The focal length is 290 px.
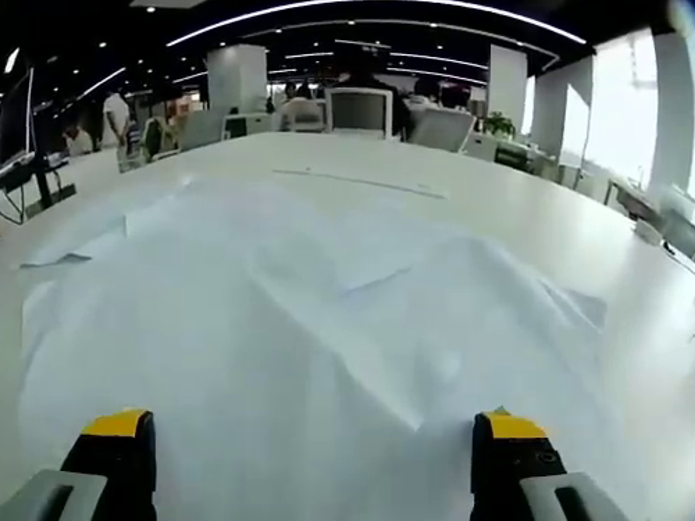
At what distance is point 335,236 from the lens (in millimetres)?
258

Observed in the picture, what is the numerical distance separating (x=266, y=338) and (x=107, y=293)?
14.1 cm

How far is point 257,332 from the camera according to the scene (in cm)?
15.2

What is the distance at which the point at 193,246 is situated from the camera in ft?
0.762

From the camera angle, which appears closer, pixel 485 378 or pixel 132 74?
pixel 485 378

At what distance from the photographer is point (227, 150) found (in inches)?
27.47

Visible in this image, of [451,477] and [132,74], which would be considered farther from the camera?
[132,74]

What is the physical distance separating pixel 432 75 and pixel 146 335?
21.695 ft

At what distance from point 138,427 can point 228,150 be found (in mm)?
761

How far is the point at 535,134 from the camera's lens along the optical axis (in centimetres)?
456.0

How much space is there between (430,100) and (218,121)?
178.2 centimetres

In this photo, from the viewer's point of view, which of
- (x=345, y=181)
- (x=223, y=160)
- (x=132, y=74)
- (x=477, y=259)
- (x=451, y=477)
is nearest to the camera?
(x=451, y=477)

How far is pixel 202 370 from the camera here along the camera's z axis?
0.125 meters

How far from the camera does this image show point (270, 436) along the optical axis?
100 mm

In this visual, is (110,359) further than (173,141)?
No

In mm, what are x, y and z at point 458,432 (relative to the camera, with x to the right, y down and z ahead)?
(51, 73, 106)

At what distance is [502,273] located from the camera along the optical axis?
0.224 m

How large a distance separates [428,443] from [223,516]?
87 millimetres

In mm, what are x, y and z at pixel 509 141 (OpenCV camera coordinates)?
(1834, -1356, 2721)

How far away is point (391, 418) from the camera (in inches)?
4.41

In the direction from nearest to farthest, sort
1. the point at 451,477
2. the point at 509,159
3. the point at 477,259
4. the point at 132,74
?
the point at 451,477
the point at 477,259
the point at 509,159
the point at 132,74

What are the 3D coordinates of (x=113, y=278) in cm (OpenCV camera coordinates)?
(-19.2, 1.1, 18.4)

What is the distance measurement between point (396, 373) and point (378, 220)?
189mm
